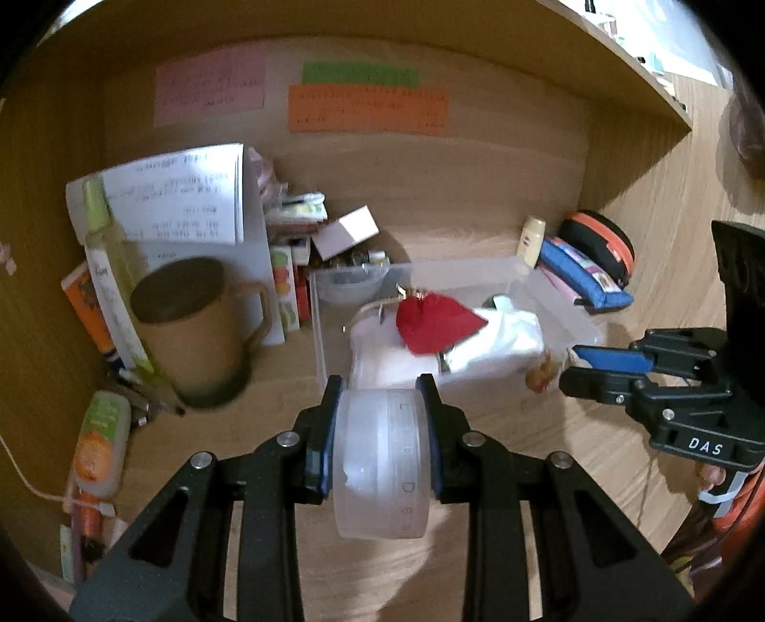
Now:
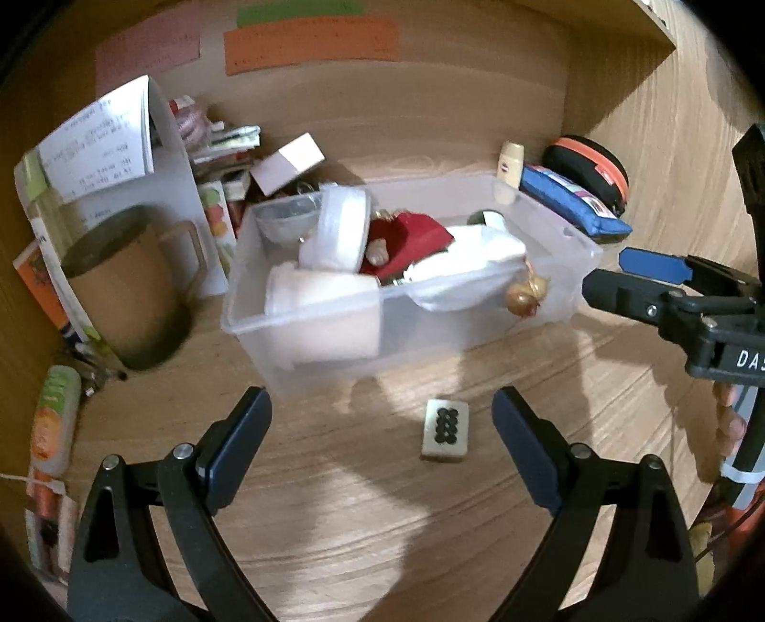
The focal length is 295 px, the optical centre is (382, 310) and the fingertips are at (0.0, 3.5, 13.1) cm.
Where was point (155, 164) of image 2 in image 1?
[244, 234]
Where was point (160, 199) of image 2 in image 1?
[232, 256]
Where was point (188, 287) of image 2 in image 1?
[251, 338]
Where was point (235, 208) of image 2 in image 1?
[296, 270]
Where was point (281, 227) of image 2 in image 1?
[337, 292]
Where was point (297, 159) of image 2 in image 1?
[355, 230]
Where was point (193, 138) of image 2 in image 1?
[264, 197]
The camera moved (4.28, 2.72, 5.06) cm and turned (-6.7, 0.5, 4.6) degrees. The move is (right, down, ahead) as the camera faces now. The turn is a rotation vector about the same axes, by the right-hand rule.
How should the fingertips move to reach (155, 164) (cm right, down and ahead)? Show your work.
Same point in image 1: (244, 234)
Lens distortion: too large to triangulate
Depth by eye ≈ 16.0 cm
Right of the camera ≈ -18.1 cm
Down from the camera ≈ -11.6 cm
From the fingertips = (right, down, depth) - fingertips = (-18.1, -11.6, 16.0) - (0.0, 3.5, 13.1) = (-18.1, -15.1, 2.9) cm
Would the fingertips close on that exact spot? no
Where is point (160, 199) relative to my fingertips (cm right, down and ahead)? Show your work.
Same point in image 1: (232, 256)
Lens distortion: too large to triangulate
Depth by eye ≈ 18.3 cm
Right of the camera ≈ -18.7 cm
Down from the camera ≈ -9.3 cm
From the fingertips = (right, down, depth) - fingertips = (-18.7, -9.3, 18.3) - (0.0, 3.5, 13.1) = (-18.7, -12.8, 5.2) cm
Would the fingertips close on that exact spot? no
